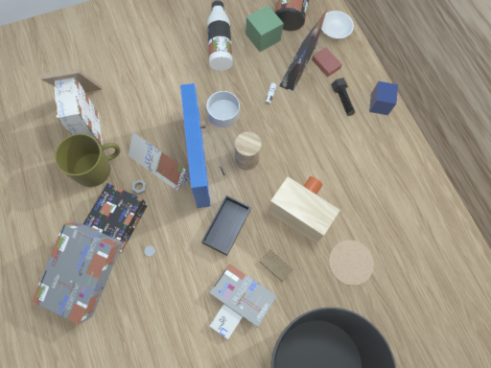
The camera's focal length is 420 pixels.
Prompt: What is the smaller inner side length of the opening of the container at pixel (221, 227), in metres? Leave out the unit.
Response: 0.05

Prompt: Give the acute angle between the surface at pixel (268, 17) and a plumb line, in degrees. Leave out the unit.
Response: 90

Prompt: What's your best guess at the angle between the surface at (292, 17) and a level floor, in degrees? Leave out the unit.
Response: 90

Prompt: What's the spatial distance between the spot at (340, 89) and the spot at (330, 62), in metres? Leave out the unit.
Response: 0.08

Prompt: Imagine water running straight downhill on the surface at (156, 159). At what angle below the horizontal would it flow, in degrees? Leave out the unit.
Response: 58

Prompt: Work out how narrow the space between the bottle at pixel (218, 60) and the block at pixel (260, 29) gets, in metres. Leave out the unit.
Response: 0.04

